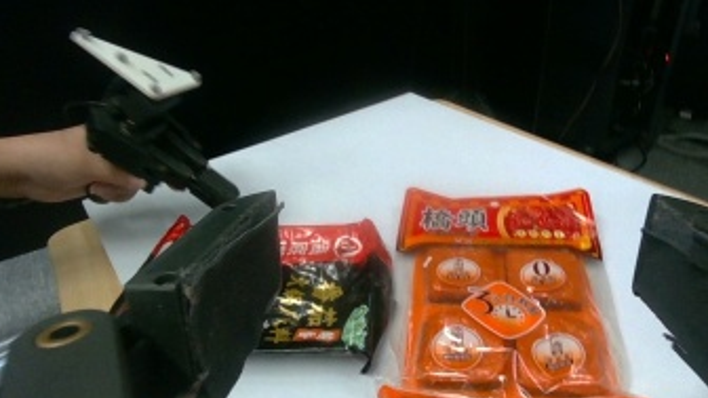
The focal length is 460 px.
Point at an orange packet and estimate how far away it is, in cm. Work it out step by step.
Pixel: (525, 220)
Edges: (402, 216), (594, 224)
Span in pixels = sqrt((594 - 402)^2 + (224 - 216)^2) = 192 px
Actual span ≈ 18.4 cm
Depth = focal length * actual span / span in pixels = 460 * 18.4 / 192 = 44.1 cm
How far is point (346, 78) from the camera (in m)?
1.463
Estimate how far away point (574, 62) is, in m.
1.510
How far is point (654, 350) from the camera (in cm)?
32.9
